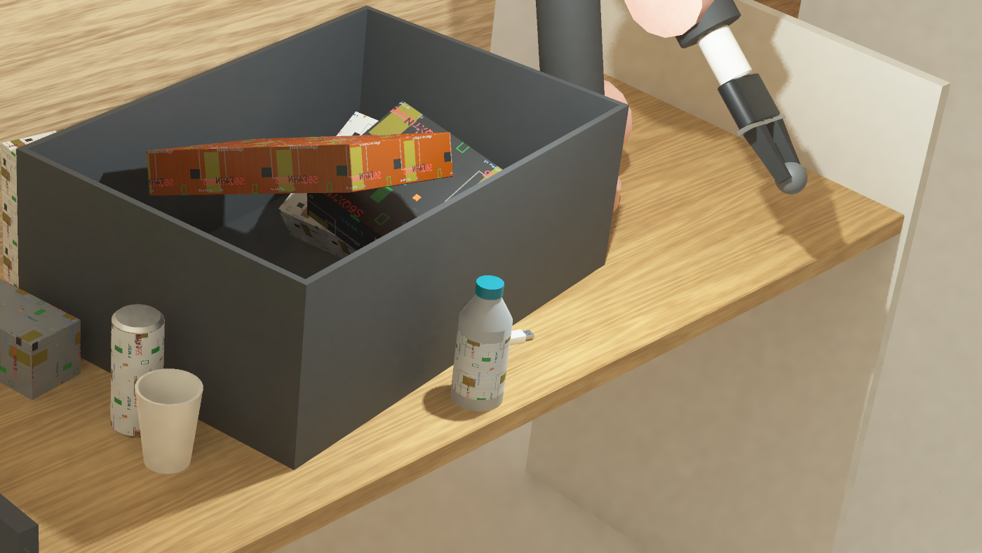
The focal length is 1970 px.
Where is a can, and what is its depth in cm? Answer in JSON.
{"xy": [133, 361], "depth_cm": 198.4}
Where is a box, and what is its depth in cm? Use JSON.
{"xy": [300, 164], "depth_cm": 207.7}
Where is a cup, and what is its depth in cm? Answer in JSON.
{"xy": [167, 417], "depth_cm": 194.4}
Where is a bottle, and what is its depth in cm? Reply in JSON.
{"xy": [482, 348], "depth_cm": 210.4}
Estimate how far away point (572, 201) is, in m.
2.32
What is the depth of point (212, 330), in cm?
201.0
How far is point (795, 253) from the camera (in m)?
2.54
